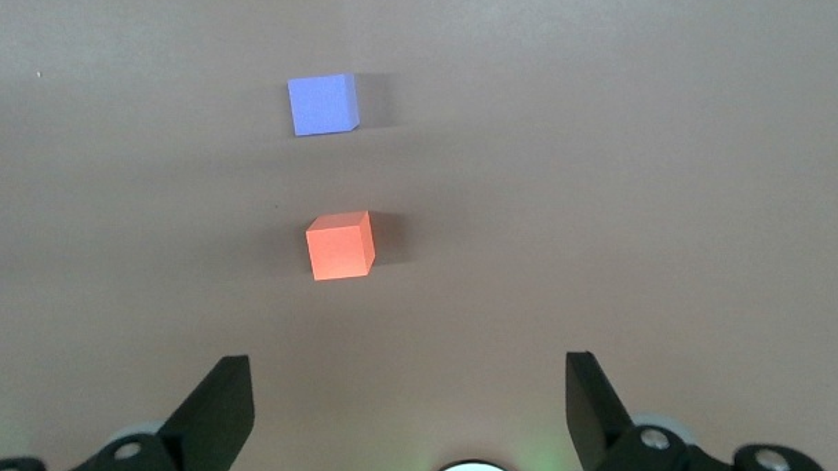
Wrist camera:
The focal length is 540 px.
- what's the side-to-side gap from the fingers to the blue block at (323,101)
(in cm) Reply in plain English.
- About 11.2 cm left.
- what's the side-to-side gap from the fingers to the orange block at (338,238)
(in cm) Reply in plain English.
- About 10.3 cm left.
- Based on the hand-eye camera, up or down to aim at the blue block at (323,101)? Reply in plain English.
- Go up.
- Find the depth of the orange block at (338,238). (in cm) Reply in plain English.
- I'd say 59.4 cm.
- What is the projected distance from the fingertips to the blue block at (323,101) along the approach direction, in cm? Reply in plain English.
- 40.8 cm from the fingertips.
